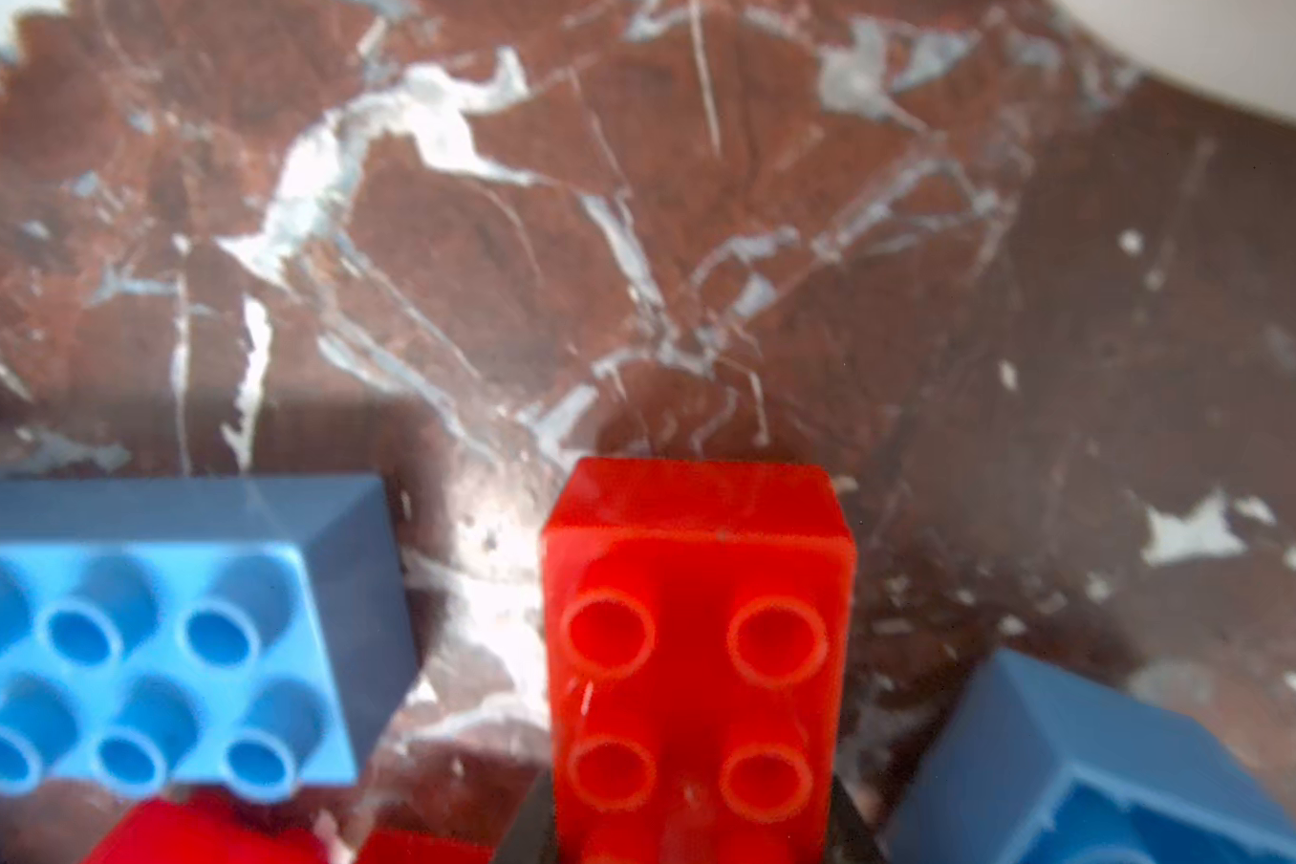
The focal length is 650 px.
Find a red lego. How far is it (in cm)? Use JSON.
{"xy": [699, 558], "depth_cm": 6.5}
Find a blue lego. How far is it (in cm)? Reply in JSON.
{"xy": [1100, 861], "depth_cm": 7.9}
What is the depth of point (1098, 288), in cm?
7.5
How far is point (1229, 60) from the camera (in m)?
0.060
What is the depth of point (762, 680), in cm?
6.3
